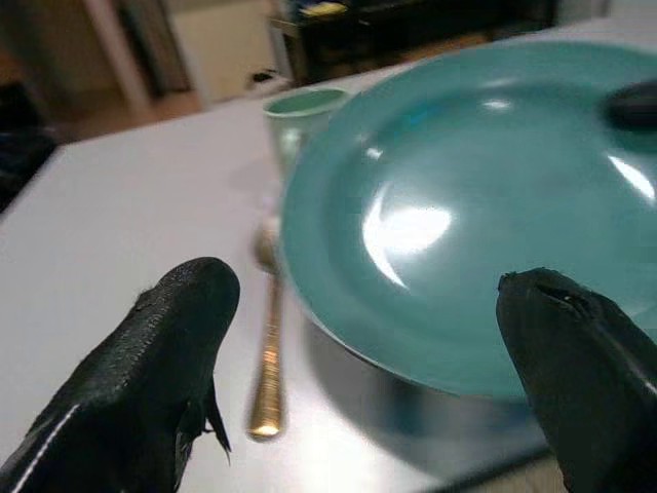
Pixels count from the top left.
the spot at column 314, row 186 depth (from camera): 22.1 centimeters
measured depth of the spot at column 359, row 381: 20.6 centimeters
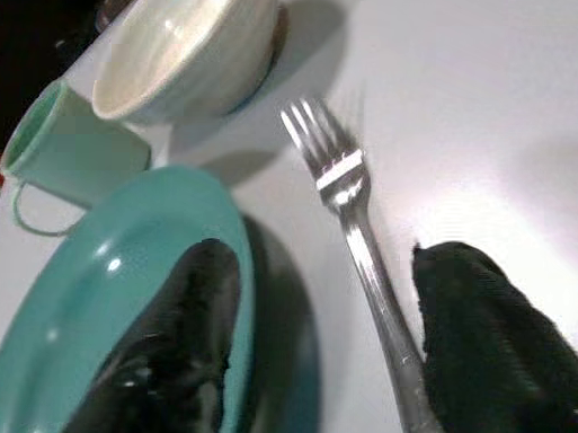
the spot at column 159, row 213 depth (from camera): 25.9 centimeters
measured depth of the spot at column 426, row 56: 20.0 centimeters
